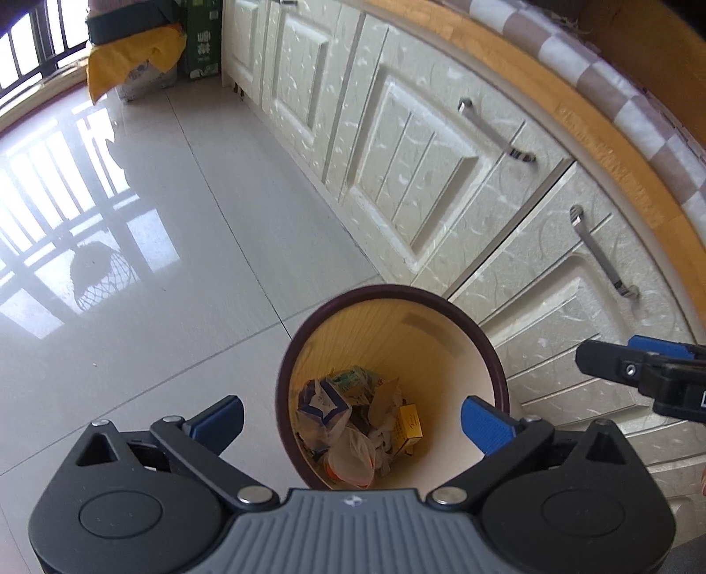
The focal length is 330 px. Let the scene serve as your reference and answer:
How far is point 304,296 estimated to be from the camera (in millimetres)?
623

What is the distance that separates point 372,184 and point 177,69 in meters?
0.98

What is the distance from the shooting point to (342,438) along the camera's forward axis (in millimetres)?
409

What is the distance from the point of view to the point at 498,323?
42.1cm

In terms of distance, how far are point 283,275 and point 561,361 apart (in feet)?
1.66

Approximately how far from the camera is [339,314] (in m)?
0.35

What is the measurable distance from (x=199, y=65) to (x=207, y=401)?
112.9cm

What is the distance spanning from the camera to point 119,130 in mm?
719

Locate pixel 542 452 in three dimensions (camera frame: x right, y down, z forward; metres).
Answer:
(0.054, 0.037, 0.077)

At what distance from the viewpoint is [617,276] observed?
0.726 feet

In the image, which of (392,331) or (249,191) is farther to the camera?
(249,191)

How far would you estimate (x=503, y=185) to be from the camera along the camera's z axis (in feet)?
1.03

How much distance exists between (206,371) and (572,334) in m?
0.56

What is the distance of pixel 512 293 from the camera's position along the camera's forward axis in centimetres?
37.8

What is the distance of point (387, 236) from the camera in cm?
55.8

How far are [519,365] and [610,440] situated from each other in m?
0.38

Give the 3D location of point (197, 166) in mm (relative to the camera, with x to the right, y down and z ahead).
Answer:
(-393, -394, 702)

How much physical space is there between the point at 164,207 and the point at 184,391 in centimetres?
43.0

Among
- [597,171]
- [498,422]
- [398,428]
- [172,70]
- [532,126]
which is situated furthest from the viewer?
[172,70]

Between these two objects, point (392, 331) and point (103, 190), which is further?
point (103, 190)

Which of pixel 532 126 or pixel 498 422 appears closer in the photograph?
pixel 498 422

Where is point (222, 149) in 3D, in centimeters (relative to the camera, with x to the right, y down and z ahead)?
(-34.5, -45.7, 73.9)

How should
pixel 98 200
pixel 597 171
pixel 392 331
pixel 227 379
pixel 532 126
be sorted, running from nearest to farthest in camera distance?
1. pixel 597 171
2. pixel 532 126
3. pixel 392 331
4. pixel 227 379
5. pixel 98 200
